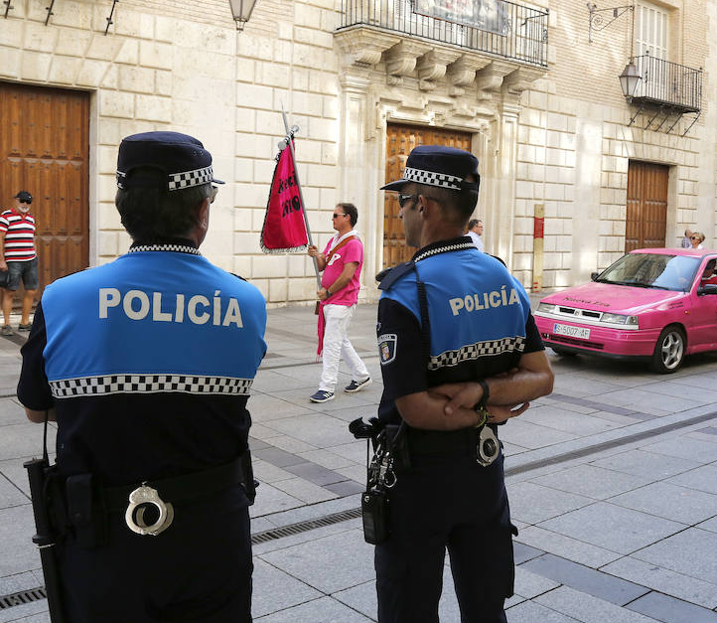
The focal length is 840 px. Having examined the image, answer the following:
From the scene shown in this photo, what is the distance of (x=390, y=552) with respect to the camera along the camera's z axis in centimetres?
248

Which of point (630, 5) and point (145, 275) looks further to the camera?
point (630, 5)

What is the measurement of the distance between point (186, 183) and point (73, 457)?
715mm

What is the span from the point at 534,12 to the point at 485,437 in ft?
60.2

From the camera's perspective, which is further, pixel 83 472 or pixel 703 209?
pixel 703 209

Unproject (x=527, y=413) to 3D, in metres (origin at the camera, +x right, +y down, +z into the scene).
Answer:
(1.56, 0.94, 7.75)

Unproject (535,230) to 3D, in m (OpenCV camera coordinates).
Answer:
(4.24, -1.95, 19.98)

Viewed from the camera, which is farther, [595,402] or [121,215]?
[595,402]

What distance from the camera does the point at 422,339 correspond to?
2.45 m

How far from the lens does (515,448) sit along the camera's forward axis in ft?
21.3

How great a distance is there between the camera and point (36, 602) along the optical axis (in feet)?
12.0

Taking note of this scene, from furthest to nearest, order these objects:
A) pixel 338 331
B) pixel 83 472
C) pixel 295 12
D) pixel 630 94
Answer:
pixel 630 94 > pixel 295 12 > pixel 338 331 > pixel 83 472

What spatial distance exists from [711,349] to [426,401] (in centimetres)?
972

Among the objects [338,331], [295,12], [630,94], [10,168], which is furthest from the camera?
[630,94]

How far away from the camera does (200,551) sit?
2.03 meters

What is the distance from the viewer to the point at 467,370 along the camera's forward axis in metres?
2.57

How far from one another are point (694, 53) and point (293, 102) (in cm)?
1478

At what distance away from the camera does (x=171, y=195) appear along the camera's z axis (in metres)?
2.06

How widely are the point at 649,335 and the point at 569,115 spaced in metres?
11.9

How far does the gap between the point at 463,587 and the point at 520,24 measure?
58.7 ft

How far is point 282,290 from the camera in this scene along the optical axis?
1518 cm

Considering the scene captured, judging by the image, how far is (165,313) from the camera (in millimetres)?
2015

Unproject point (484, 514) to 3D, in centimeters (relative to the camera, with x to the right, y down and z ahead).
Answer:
(38, 60, 252)
